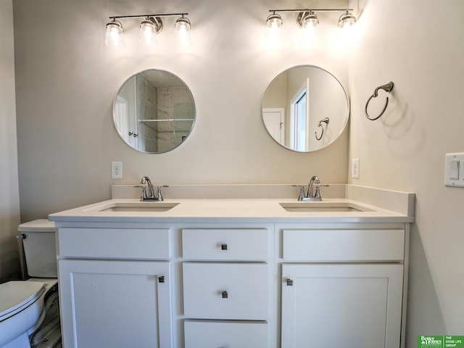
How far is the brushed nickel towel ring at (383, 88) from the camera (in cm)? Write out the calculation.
Edge pixels: (384, 84), (371, 121)
Physical size ~ 19.2 cm
Apparent size = sqrt((384 - 371)**2 + (121 - 84)**2) = 39 px
Focal length ~ 200 px
Distance = focal length * physical size / apparent size = 200 * 19.2 / 39 = 98.5 cm
